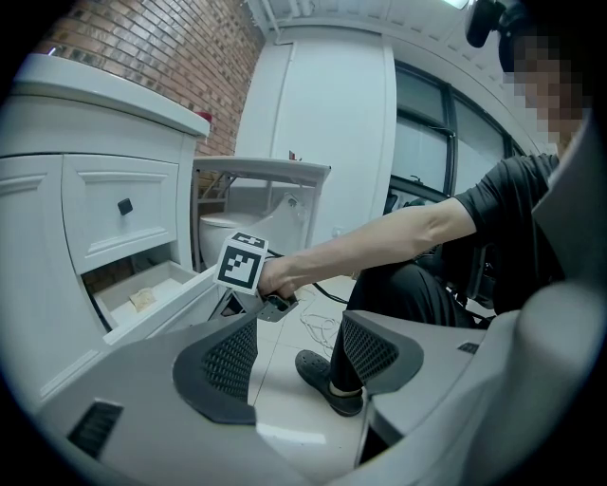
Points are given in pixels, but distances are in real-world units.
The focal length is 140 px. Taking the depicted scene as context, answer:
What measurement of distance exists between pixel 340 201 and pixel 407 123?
1.36 meters

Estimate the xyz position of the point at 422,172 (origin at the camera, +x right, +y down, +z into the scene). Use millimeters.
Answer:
(1347, -782, 1235)

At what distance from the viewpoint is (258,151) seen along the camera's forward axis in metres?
1.06

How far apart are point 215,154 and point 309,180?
795 mm

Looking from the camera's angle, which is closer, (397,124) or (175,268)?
(175,268)

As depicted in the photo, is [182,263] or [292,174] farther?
[292,174]

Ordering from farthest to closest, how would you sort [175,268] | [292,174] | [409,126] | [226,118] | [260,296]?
[409,126] > [226,118] > [292,174] > [175,268] > [260,296]

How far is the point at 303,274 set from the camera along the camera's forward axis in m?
0.23

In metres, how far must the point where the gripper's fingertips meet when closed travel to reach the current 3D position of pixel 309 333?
0.61

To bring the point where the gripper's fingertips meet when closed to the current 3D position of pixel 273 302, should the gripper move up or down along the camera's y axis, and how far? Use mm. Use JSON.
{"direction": "down", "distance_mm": 53}

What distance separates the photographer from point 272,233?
69.5 centimetres

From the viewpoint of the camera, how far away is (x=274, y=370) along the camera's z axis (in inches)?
15.75

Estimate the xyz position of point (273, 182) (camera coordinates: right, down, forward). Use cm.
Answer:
(-23.1, -47.6, 109.0)

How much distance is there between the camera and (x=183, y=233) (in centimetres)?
34.7

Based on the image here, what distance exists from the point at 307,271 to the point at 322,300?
27.80 inches

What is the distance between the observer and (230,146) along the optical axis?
1.01 meters

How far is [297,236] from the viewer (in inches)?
29.20

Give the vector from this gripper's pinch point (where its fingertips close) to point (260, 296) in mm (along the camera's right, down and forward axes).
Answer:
(-74, 33, 102)

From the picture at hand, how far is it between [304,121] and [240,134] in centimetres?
57.7

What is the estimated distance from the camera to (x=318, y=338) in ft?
1.87

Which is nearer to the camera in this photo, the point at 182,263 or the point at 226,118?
the point at 182,263

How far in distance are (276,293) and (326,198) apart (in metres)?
0.98

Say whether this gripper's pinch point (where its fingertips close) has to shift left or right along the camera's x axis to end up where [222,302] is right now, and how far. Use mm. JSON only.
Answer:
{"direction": "left", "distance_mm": 135}

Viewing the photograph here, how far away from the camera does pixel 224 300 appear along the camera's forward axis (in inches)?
7.90

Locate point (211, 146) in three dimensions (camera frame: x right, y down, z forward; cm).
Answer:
(-65.6, -68.4, 81.3)

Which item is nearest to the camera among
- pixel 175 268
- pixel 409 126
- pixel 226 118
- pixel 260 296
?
pixel 260 296

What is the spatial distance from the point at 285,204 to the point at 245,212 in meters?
0.63
